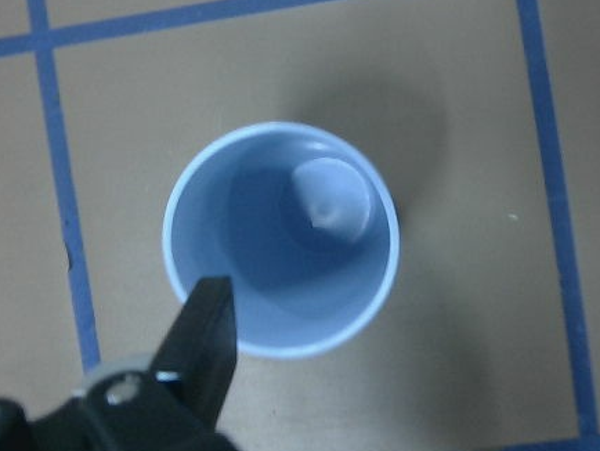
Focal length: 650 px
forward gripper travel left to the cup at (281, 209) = 149 mm
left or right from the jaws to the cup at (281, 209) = left
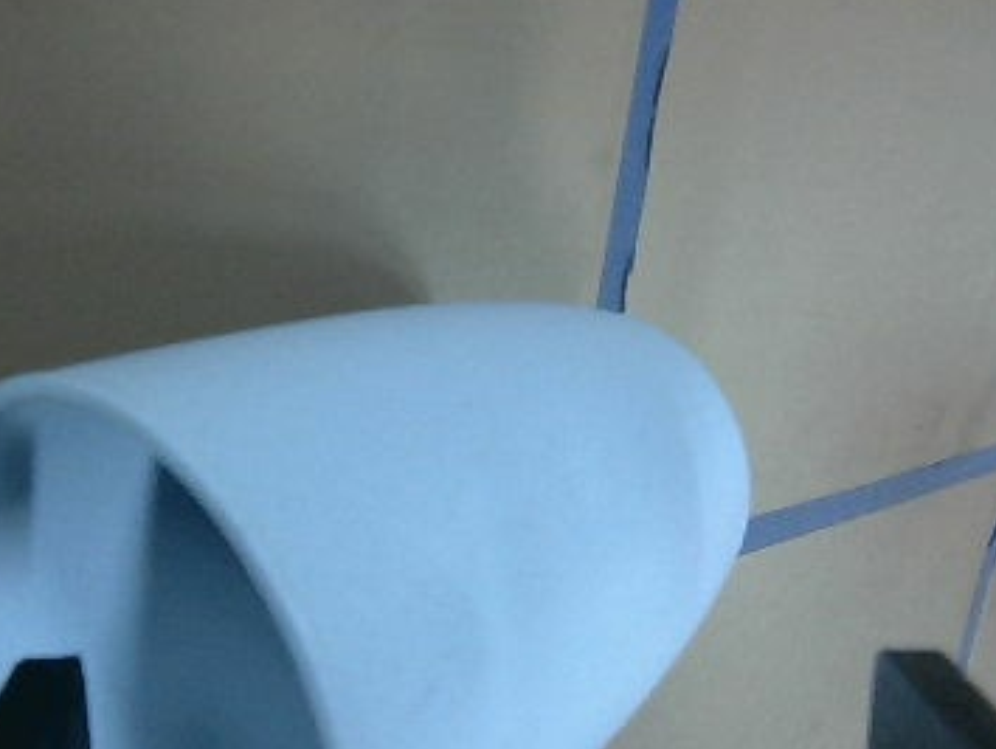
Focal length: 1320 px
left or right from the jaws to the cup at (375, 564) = left
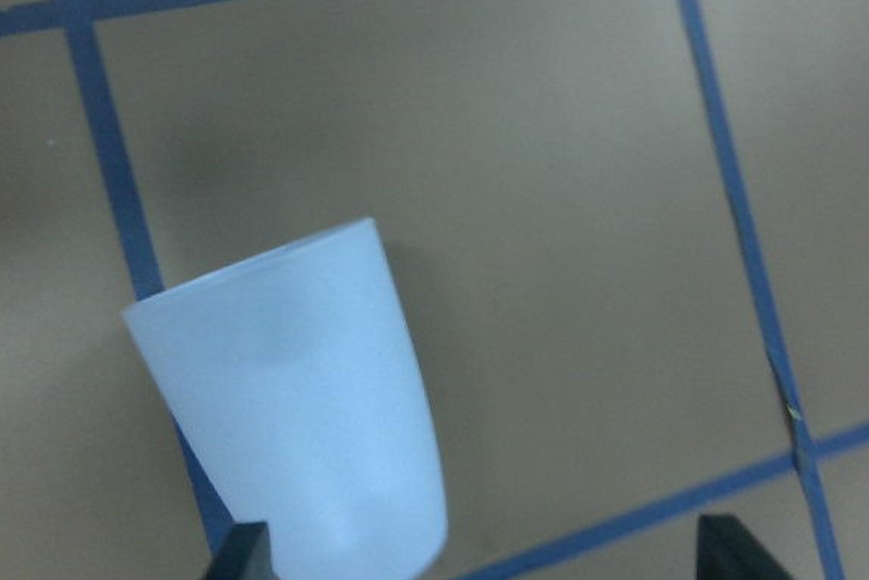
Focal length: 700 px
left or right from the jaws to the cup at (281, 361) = left
